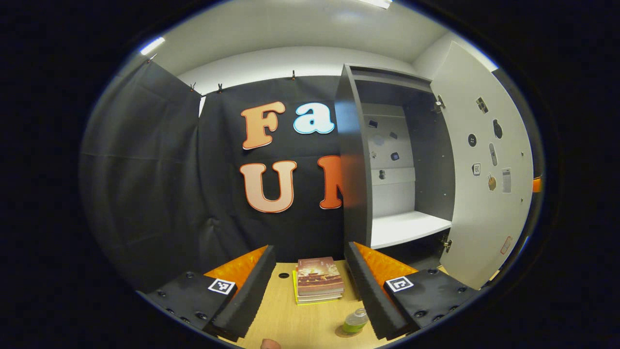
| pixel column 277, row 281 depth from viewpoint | 606 millimetres |
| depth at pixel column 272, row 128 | 852 millimetres |
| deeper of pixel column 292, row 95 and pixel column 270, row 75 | Pixel column 270, row 75 |
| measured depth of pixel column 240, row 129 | 854 millimetres |
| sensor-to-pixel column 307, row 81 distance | 867 millimetres |
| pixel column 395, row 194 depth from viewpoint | 651 millimetres |
